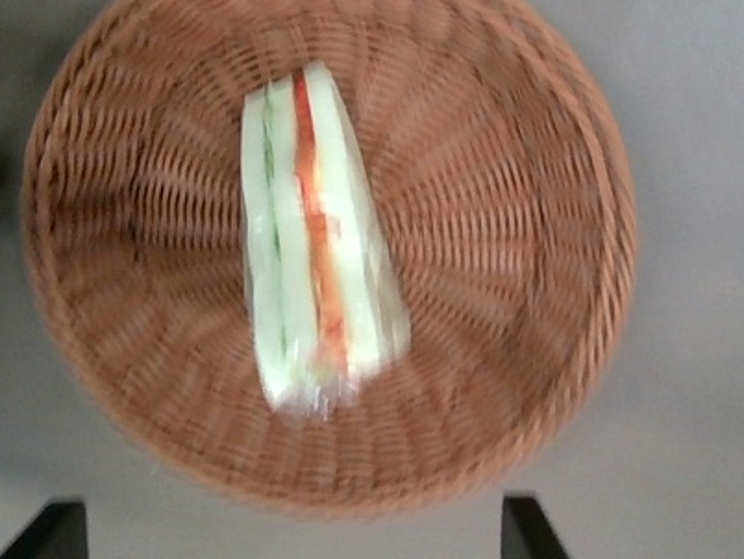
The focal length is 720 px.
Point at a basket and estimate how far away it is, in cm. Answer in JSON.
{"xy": [543, 111], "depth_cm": 33.4}
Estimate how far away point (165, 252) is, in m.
0.38
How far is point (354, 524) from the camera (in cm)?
44.3
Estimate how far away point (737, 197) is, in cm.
37.6
